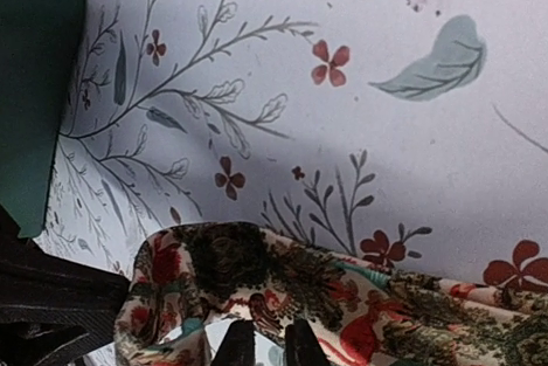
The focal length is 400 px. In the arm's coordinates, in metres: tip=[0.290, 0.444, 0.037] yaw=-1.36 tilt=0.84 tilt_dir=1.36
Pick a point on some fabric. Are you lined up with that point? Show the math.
Fabric: at (437, 344)
Where the gripper would land, going straight down: (307, 311)
Offset right in the image ≈ 0.037 m
Offset up in the image ≈ 0.002 m
Image right, in the arm's axes = (cos(yaw), sin(yaw)) = (cos(-1.36), sin(-1.36)) = (0.209, -0.978)
Image up, in the arm's axes = (-sin(yaw), cos(yaw)) = (0.978, 0.209)
Move = offset right × image right + offset up × image up = 0.037 × (0.209, -0.978) + 0.002 × (0.978, 0.209) = (0.010, -0.036) m
Target = tip + move = (0.290, 0.444) + (0.010, -0.036) = (0.300, 0.408) m
Distance to move = √(0.010² + (-0.036)²) = 0.037 m
Lined up (within 0.02 m)? 0.037 ≥ 0.02, so no
